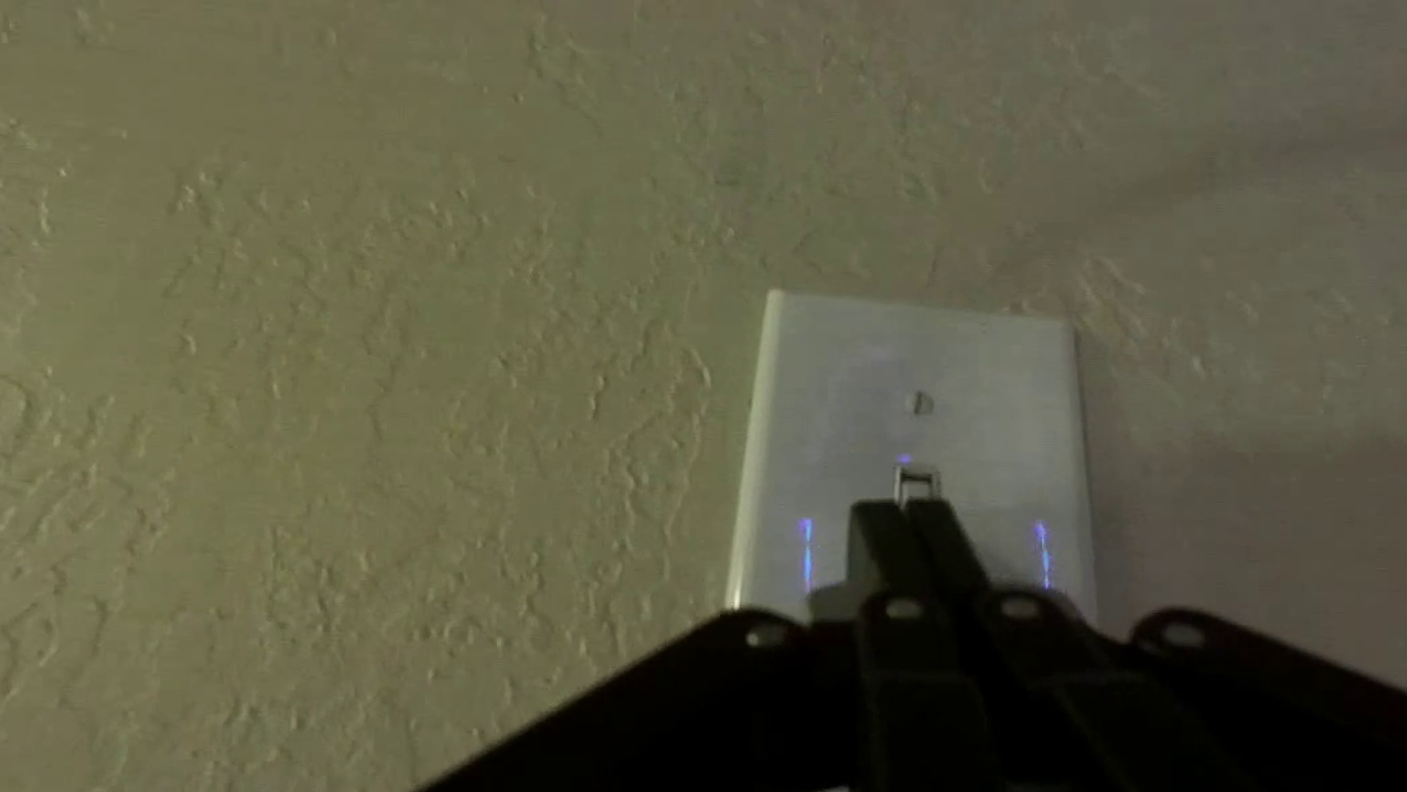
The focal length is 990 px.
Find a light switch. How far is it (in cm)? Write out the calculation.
Pixel: (991, 391)
Endpoints: (744, 448), (1087, 481)
Apparent size = sqrt((1087 - 744)^2 + (481 - 448)^2) = 345 px
True size: about 8.1 cm
Depth = focal length * true size / apparent size = 990 * 8.1 / 345 = 23.2 cm
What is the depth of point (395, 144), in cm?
28.9
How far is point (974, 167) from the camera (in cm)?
28.6
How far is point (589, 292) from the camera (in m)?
0.261
